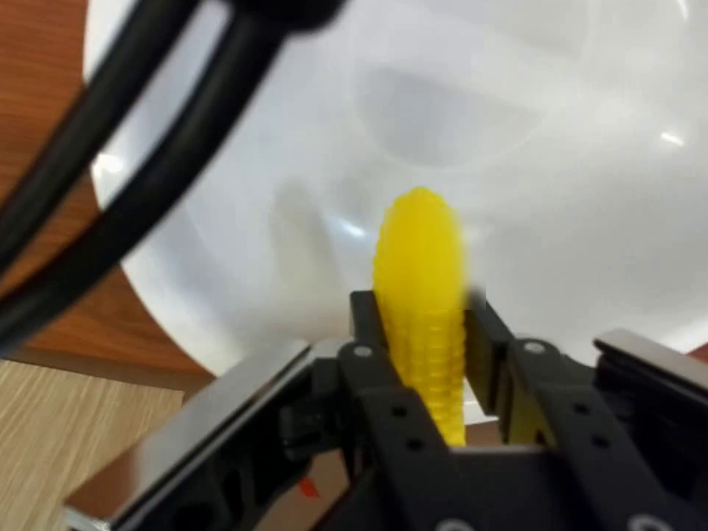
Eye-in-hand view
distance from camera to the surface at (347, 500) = 9 cm
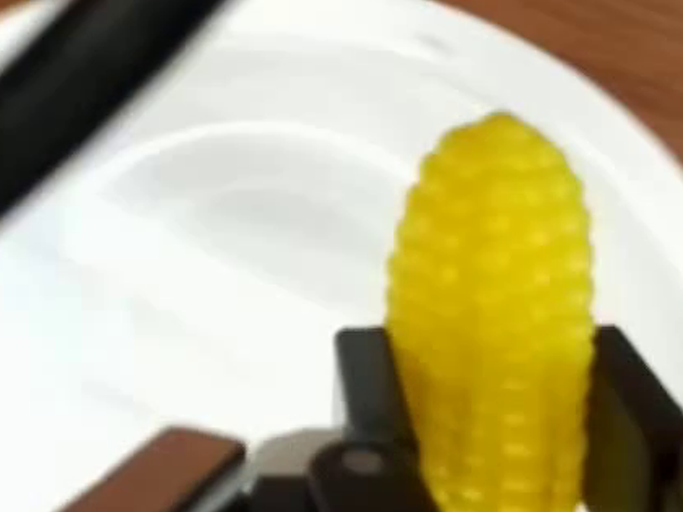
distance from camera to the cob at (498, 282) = 16 cm
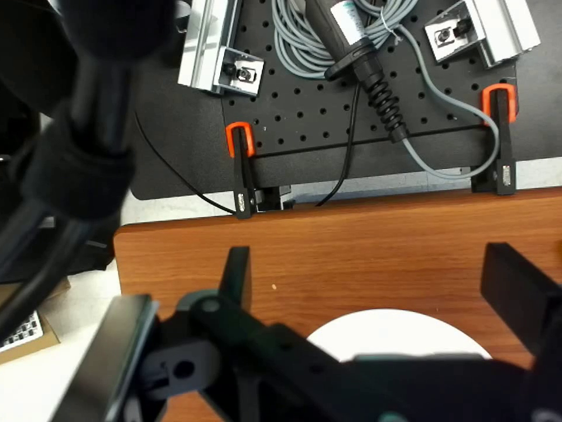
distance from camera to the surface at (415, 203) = 44 cm
